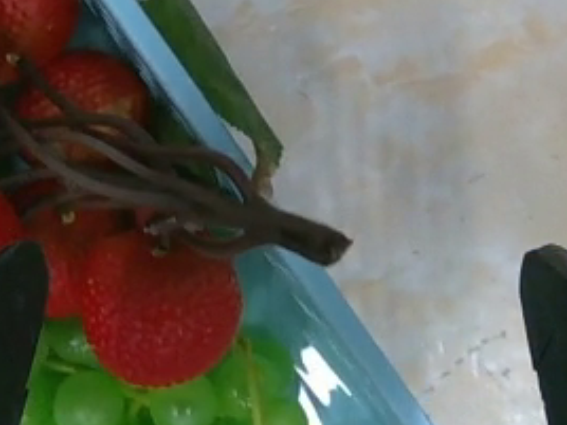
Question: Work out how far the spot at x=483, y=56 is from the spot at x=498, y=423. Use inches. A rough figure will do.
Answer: The spot at x=498, y=423 lies at a distance from the spot at x=483, y=56 of about 5 inches.

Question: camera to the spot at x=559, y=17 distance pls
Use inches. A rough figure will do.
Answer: The range from the camera to the spot at x=559, y=17 is 10 inches.

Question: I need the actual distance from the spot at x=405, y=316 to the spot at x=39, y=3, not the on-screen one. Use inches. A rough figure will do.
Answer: Going straight from the spot at x=405, y=316 to the spot at x=39, y=3 covers 6 inches.

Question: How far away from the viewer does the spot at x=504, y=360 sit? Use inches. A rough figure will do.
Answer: By my estimate, the spot at x=504, y=360 is 11 inches from the camera.

